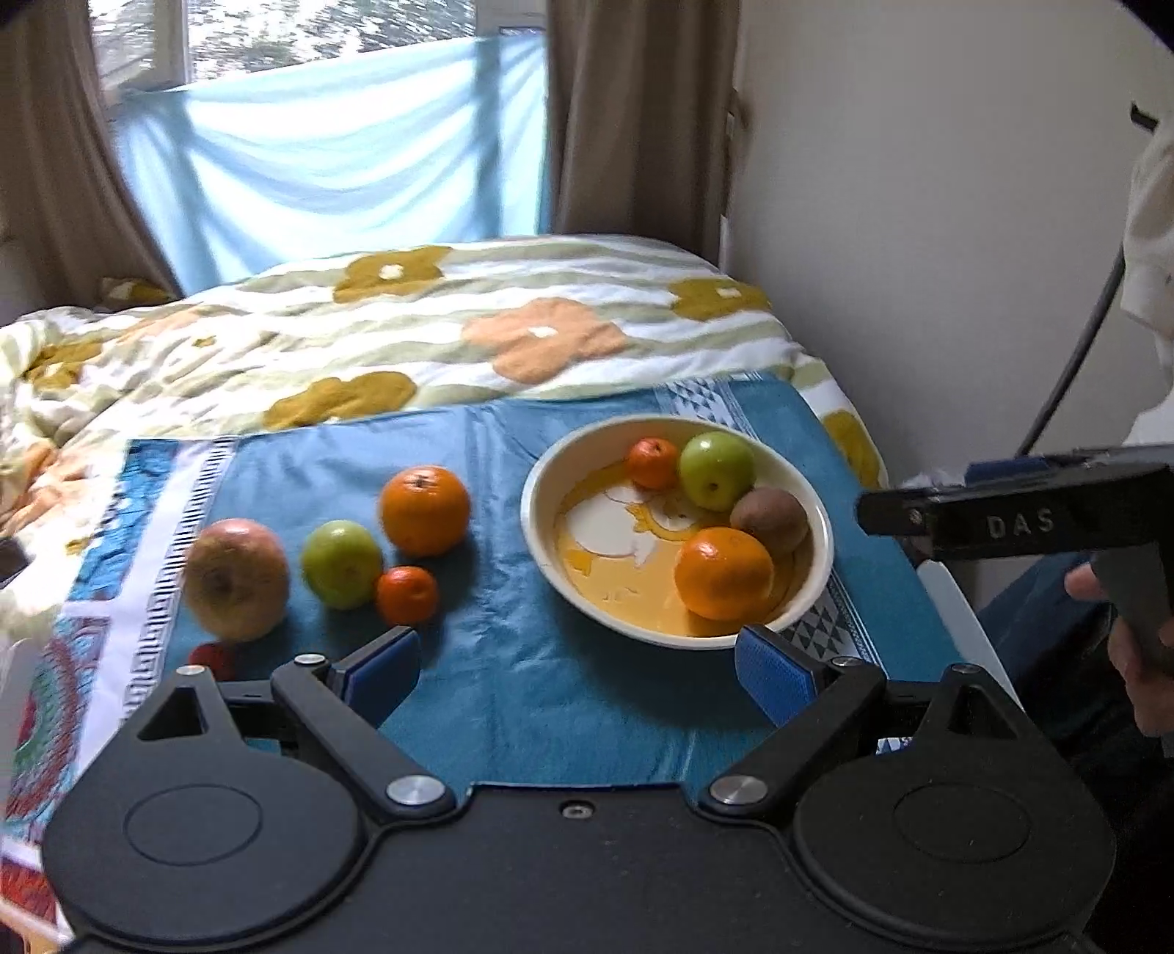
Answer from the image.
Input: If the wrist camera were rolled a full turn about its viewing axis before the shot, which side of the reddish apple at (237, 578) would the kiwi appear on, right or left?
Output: Right.
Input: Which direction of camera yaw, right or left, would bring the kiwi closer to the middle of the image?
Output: Right.
